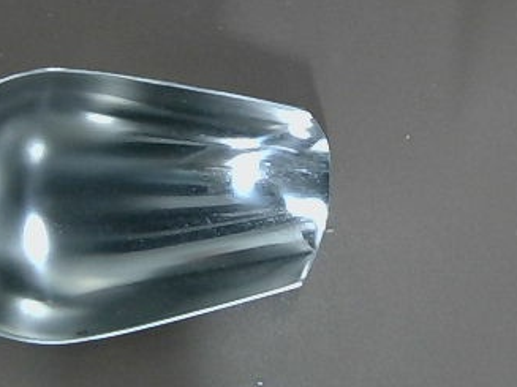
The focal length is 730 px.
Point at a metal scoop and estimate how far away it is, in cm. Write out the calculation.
Location: (78, 207)
Endpoints: (56, 70), (56, 343)
Apparent size = 343 - 70 = 273 px
Actual size ~ 9.8 cm
Depth = focal length * actual size / apparent size = 730 * 9.8 / 273 = 26.2 cm
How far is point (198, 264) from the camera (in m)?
0.279
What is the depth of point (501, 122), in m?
0.293
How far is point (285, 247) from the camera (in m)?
0.288
